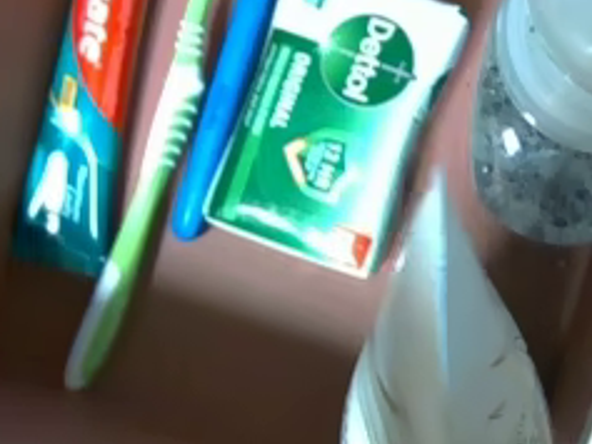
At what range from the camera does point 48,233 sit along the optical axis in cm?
28.4

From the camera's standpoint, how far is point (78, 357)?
0.29 m

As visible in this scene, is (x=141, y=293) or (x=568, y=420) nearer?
(x=568, y=420)

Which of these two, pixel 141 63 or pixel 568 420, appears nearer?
pixel 568 420

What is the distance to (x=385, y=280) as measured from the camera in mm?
268

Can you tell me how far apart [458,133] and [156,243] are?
0.355 ft

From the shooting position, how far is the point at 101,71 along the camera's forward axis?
0.892 ft

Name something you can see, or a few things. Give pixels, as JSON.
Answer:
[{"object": "white tube", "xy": [440, 367]}]

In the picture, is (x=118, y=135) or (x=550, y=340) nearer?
(x=550, y=340)

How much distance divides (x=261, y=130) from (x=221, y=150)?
0.077 ft

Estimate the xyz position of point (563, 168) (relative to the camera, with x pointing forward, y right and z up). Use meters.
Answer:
(0.156, 0.053, 0.011)

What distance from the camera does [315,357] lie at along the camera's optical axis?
10.83 inches

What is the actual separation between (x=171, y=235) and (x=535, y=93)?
0.562 feet

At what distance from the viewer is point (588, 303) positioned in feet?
0.80

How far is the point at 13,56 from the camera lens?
0.26 m

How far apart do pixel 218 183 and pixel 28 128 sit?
0.07 metres

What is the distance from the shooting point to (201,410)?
0.931 feet

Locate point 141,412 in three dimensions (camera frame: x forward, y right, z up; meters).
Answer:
(0.286, -0.051, -0.065)
